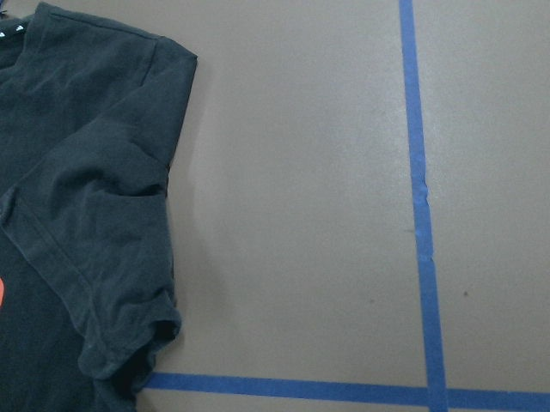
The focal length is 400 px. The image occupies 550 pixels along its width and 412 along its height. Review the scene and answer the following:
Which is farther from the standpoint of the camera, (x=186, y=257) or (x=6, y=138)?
(x=6, y=138)

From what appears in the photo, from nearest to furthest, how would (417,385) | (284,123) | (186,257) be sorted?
(417,385) < (186,257) < (284,123)

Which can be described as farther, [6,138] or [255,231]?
[6,138]

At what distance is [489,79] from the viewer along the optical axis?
0.916 feet

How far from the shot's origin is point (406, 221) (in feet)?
0.841

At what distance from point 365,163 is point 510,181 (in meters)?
0.091

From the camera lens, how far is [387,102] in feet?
0.945

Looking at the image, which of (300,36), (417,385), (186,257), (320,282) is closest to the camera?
(417,385)

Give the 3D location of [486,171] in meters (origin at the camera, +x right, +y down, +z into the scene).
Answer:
(0.136, -0.022, 0.257)

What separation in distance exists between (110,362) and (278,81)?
0.228 meters

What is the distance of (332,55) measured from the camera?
0.312 meters

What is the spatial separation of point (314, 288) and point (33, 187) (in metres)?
0.235

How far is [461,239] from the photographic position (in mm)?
246

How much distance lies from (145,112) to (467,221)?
247 millimetres

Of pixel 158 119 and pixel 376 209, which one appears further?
pixel 158 119

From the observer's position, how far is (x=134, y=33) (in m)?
0.350

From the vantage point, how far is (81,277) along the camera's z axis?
27.5cm

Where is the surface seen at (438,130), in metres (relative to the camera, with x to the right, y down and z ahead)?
(0.112, -0.051, 0.273)

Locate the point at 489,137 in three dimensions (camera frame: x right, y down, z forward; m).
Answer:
(0.142, -0.045, 0.265)

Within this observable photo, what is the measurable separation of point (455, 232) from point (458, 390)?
91 mm

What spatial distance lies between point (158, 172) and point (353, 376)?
0.616 ft

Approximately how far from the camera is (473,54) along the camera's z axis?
0.289 m

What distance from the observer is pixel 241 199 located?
28.3 cm
